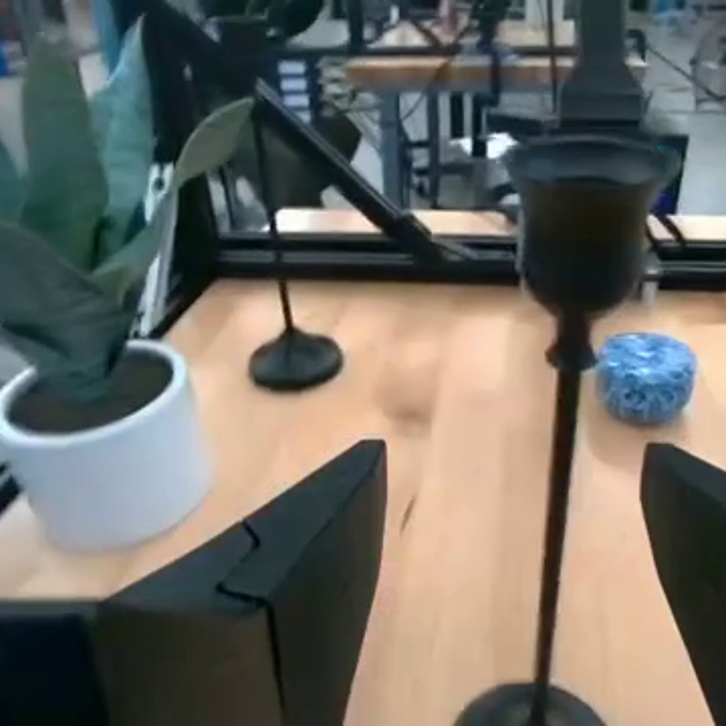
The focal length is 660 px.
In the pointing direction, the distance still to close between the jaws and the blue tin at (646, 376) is 0.281 m.
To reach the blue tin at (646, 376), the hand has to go right.
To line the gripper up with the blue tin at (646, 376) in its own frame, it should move 0.104 m to the right and 0.097 m down.
